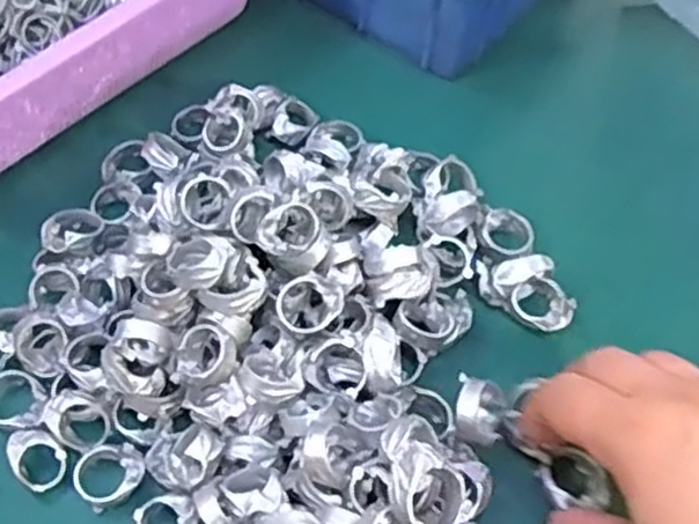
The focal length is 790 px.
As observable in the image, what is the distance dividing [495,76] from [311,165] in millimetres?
139

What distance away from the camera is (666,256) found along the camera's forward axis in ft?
1.36

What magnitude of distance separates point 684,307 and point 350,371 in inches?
6.51

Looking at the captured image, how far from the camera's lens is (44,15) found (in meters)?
0.42

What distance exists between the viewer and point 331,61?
47.4 cm

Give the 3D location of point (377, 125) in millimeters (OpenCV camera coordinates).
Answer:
(13, -75, 441)

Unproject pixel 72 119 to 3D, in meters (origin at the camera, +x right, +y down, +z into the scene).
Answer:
(-0.155, -0.080, 0.423)

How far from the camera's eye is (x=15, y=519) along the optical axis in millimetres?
321

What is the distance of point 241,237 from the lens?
347mm

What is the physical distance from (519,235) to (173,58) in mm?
220

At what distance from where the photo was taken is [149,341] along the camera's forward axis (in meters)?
0.33

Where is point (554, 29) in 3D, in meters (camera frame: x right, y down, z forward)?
(0.117, -0.138, 0.494)

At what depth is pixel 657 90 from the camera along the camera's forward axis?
47.0 centimetres

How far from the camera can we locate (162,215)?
365 mm

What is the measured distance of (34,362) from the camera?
0.34 m
